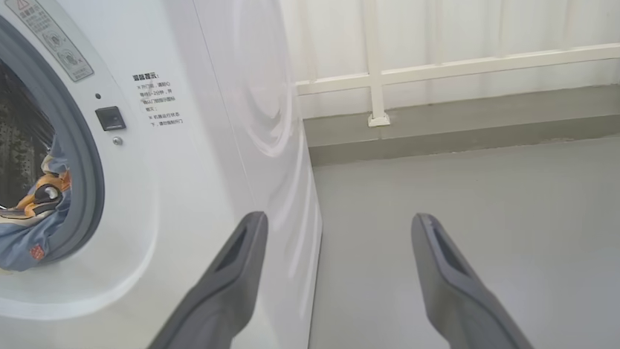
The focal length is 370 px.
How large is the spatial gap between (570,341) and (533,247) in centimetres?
22.8

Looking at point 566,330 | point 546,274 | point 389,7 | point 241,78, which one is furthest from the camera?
point 389,7

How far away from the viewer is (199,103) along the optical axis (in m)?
0.331

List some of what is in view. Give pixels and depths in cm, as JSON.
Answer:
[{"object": "grey gasket", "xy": [85, 196], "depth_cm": 40.9}]

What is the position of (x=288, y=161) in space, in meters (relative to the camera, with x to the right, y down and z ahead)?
(-0.038, -0.020, 0.613)

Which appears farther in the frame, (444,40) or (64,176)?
(444,40)

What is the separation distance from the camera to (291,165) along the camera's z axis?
2.079ft

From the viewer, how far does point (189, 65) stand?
319 mm

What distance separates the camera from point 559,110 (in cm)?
112.0

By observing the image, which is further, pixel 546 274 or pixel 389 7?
pixel 389 7

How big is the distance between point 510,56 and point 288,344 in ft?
3.545

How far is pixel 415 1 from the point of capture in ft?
3.635

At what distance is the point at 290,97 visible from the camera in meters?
0.667

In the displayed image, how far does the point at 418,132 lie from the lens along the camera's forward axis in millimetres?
1157

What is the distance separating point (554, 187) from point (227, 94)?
2.885 ft

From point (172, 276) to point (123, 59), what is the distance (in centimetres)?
24.8

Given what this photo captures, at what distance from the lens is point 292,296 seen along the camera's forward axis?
0.578m

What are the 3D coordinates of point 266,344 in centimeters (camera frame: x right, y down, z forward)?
(-6.0, 23.0, 48.7)
